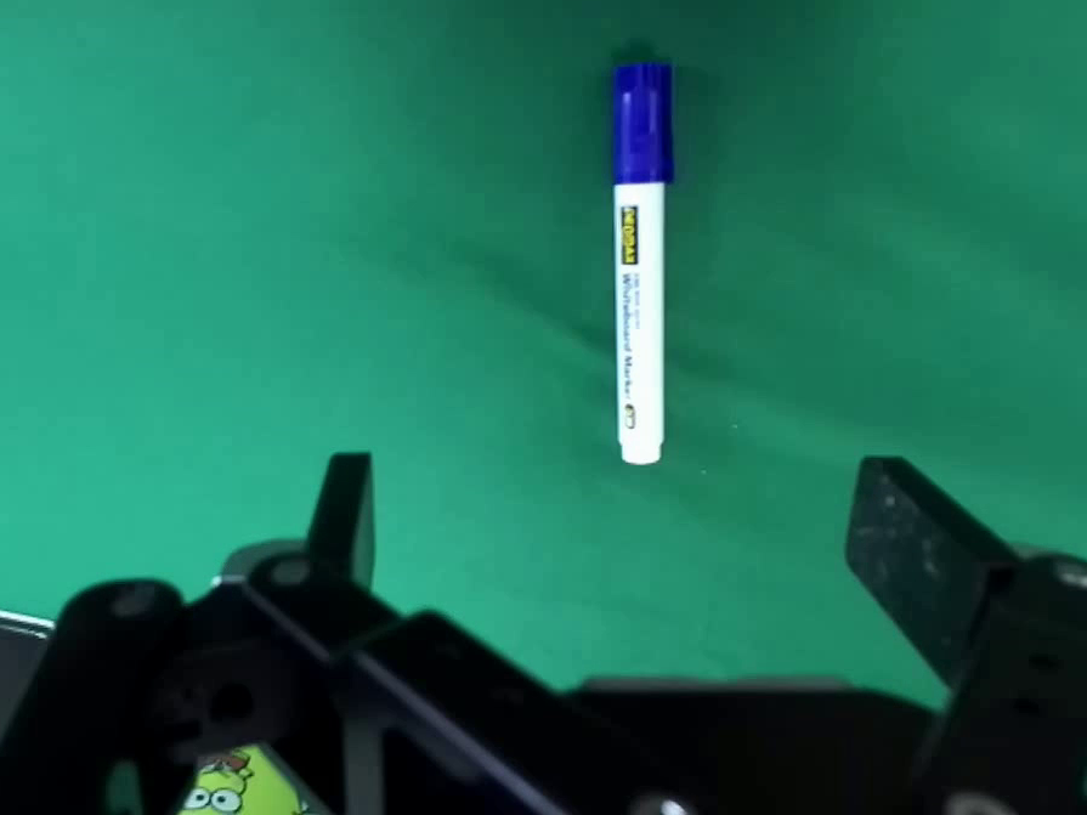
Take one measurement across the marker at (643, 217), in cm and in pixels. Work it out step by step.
Actual span ≈ 13.2 cm
Edge pixels: (643, 64), (643, 463)
Span in the image = 463 - 64 = 399 px
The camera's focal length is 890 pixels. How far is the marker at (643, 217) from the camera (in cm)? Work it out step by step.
Distance from the camera = focal length × actual span / span in the image = 890 × 13.2 / 399 = 29.4 cm
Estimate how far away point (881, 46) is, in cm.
28.3
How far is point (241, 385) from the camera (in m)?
0.326
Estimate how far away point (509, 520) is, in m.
0.333
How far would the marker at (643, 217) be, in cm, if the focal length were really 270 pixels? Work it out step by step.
Distance from the camera = focal length × actual span / span in the image = 270 × 13.2 / 399 = 8.9 cm
